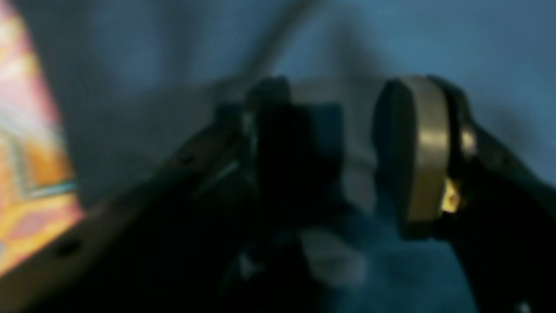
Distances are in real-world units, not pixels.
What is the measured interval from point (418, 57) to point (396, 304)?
0.086 meters

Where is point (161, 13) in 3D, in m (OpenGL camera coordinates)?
(-0.037, 0.047, -0.131)

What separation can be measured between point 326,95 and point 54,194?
0.319 feet

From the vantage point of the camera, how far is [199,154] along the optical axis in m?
0.091

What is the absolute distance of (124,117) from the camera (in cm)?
13.8

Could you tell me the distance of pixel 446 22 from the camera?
0.113m

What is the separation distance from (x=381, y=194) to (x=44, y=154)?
11.2cm

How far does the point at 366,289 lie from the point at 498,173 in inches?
2.84

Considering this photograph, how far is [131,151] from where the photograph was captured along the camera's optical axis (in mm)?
139

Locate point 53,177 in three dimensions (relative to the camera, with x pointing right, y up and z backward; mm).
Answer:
(-73, -6, -146)

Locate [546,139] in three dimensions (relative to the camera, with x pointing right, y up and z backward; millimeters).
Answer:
(87, 5, -111)

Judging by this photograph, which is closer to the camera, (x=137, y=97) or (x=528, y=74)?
(x=528, y=74)

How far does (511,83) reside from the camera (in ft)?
0.365

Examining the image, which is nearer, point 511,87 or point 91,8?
point 511,87

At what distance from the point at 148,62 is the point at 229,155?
0.061 metres

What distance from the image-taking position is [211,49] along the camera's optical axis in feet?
0.424

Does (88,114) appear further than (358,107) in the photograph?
Yes

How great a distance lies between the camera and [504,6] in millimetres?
109

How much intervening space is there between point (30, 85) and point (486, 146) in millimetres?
143

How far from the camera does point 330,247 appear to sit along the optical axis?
0.124 metres

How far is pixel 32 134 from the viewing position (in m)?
0.145
